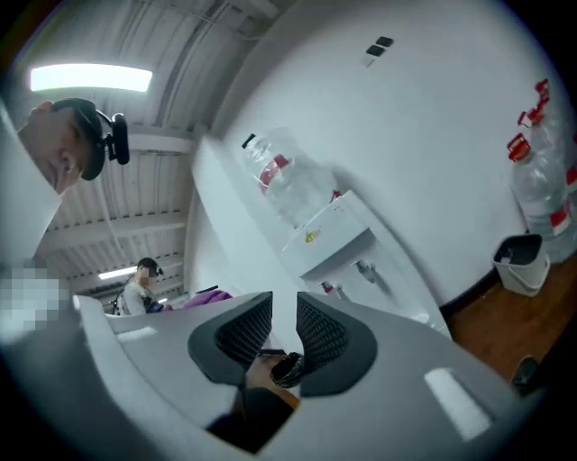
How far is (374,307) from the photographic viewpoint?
30.4cm

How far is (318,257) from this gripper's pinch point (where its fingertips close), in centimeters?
26.5

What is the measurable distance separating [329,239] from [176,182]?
2.67 m

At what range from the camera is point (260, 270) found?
2.772 feet

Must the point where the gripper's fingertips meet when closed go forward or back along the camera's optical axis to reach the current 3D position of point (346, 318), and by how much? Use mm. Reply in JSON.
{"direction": "back", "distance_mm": 42}

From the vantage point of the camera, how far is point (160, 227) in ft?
6.60

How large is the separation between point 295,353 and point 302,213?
39.07 inches

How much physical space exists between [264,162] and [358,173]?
48.3 centimetres

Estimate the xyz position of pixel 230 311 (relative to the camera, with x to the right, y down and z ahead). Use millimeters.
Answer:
(-33, 50, 70)

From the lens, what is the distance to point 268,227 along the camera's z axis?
0.85 metres

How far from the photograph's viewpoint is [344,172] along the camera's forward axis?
669 mm

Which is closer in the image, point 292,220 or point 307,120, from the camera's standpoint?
point 292,220

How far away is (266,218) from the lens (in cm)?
90.0

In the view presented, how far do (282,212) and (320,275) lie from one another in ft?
0.79

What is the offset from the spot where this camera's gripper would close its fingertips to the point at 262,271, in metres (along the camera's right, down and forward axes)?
(-0.141, 0.219, 0.722)

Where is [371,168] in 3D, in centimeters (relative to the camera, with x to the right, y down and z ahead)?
(42.8, -29.9, 58.4)

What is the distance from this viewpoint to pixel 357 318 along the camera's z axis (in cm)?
6.3

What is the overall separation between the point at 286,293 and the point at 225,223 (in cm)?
70.5

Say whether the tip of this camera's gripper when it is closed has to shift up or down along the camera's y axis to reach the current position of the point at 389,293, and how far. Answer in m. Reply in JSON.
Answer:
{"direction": "down", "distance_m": 0.115}

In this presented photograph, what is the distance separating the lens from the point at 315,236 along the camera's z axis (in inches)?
13.85

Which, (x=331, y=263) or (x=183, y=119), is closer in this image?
(x=331, y=263)

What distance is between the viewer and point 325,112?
661 millimetres

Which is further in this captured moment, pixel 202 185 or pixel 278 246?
pixel 202 185

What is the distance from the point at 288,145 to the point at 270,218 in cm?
53.9

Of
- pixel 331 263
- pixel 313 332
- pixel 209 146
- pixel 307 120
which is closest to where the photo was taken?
pixel 313 332

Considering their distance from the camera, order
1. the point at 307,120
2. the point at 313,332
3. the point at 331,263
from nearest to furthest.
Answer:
the point at 313,332 < the point at 331,263 < the point at 307,120

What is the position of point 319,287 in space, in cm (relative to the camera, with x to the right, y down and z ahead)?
(10.1, 18.0, 38.7)
